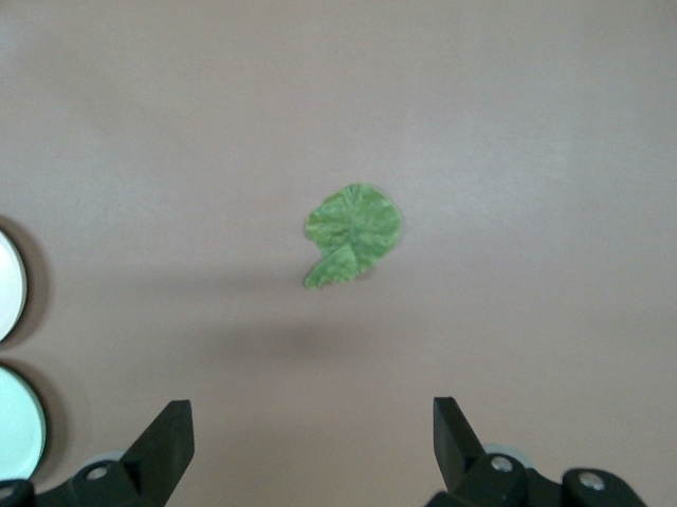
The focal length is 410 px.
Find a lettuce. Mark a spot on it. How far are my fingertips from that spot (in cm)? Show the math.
Where the fingertips would meet: pixel (314, 404), depth ≈ 16.4 cm
Lettuce: pixel (355, 233), depth ≈ 51.3 cm
Forward = object depth - fingertip depth = 51.3 - 16.4 = 34.9 cm
Right of the fingertips ≈ 2.9 cm
Down from the fingertips ≈ -8.6 cm
Straight-line distance = sqrt(forward^2 + right^2 + down^2) = sqrt(34.9^2 + 2.9^2 + (-8.6)^2) = 36.1 cm
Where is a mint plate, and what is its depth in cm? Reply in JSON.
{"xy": [17, 433], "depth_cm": 55.9}
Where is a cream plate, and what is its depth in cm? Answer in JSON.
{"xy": [6, 286], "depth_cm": 54.8}
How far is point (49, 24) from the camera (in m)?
0.535
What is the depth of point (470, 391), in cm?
51.3
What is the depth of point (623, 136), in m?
0.475
